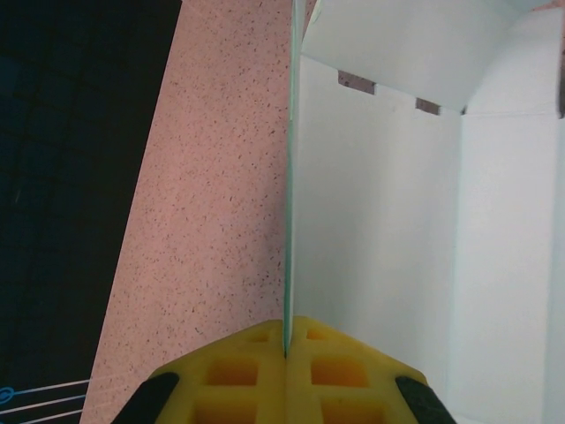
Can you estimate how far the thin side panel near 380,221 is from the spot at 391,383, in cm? 9.1
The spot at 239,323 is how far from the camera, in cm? 28.2
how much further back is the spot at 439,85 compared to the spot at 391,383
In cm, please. 9.4
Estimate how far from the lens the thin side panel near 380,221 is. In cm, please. 14.4
